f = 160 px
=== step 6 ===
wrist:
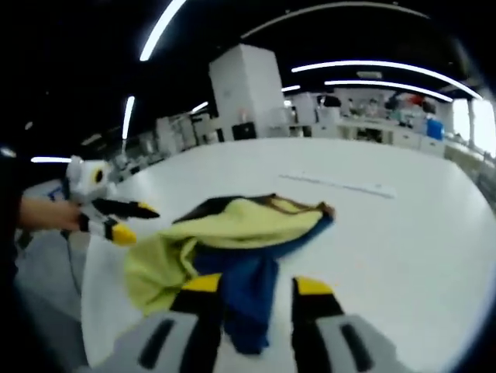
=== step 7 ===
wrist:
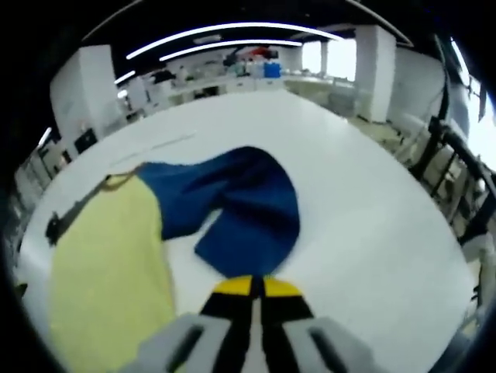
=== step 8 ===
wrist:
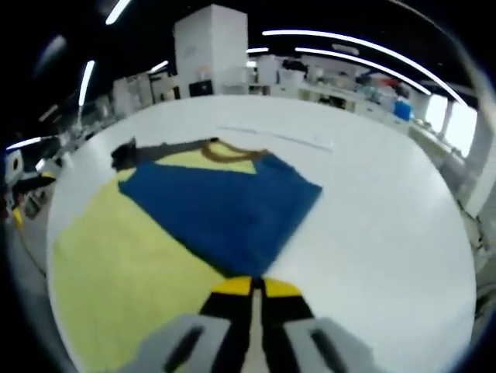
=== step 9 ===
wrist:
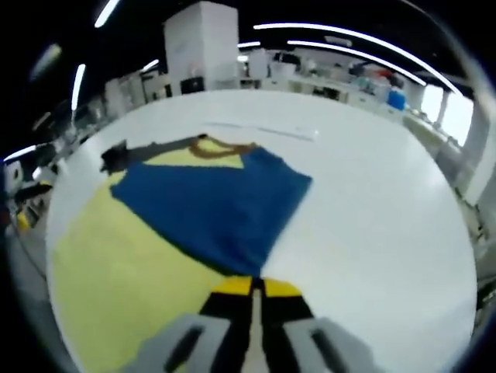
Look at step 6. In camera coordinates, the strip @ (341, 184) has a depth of 33 centimeters.
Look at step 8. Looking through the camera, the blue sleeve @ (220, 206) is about 19 centimeters away.
